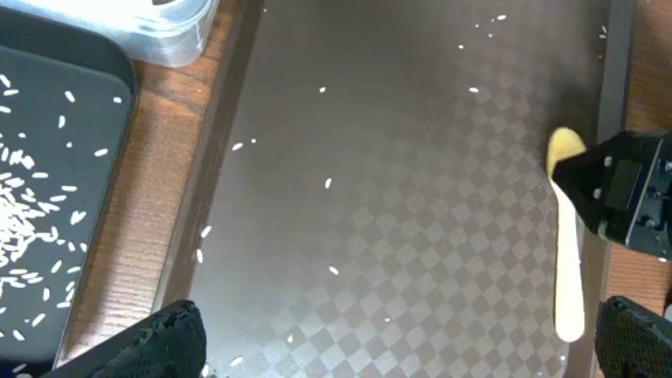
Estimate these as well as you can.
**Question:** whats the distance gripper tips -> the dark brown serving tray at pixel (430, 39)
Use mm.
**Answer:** Distance is 260 millimetres.

